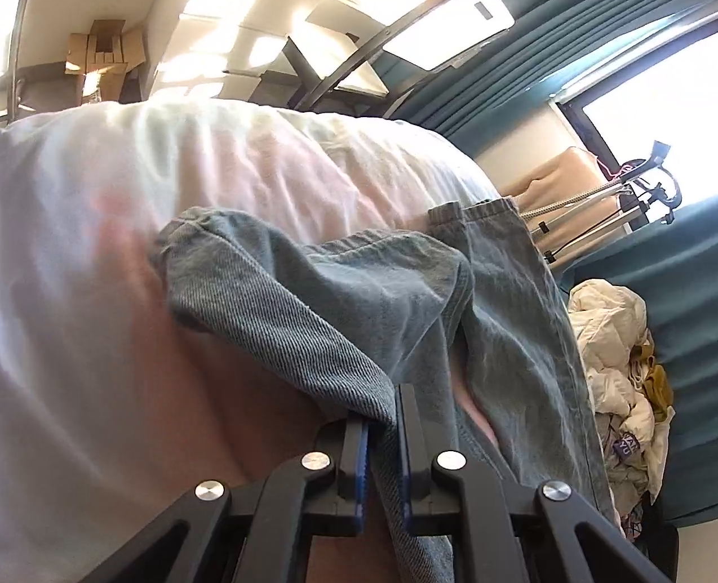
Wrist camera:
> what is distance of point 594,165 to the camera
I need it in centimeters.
103.4 cm
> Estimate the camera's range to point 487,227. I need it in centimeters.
34.9 cm
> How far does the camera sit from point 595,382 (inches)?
32.5 in
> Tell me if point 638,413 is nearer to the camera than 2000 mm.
yes
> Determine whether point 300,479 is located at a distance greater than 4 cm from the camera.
yes
